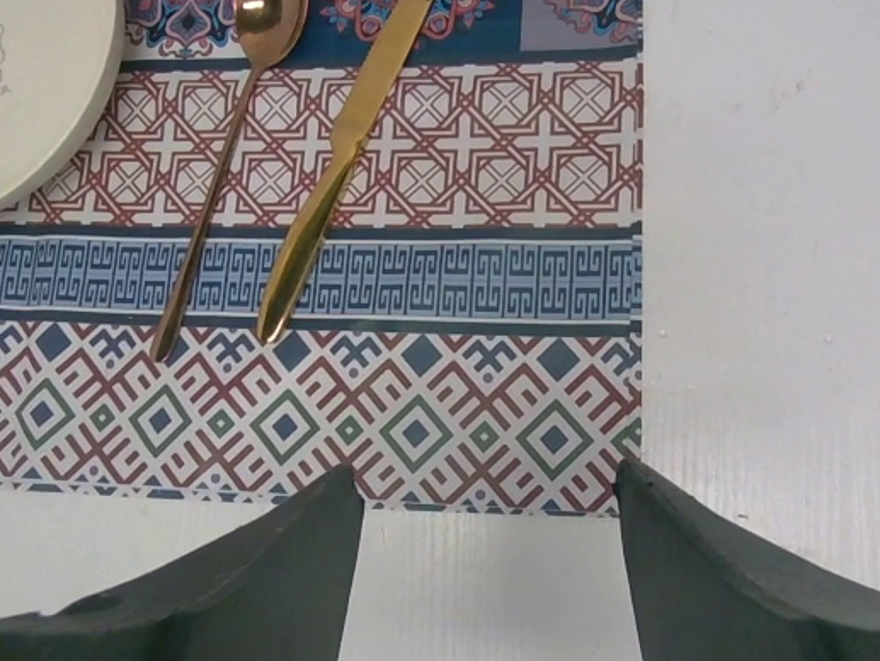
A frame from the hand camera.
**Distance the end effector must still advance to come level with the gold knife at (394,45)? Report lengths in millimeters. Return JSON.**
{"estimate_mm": 258}

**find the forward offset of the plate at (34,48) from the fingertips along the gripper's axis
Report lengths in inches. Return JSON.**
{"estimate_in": 11.0}

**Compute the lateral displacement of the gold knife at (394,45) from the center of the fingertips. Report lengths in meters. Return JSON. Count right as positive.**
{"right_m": -0.049}

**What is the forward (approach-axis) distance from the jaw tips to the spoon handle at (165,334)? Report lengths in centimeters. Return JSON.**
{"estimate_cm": 14.6}

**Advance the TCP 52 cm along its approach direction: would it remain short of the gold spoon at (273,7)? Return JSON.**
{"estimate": false}

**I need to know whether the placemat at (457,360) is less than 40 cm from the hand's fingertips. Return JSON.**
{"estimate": true}

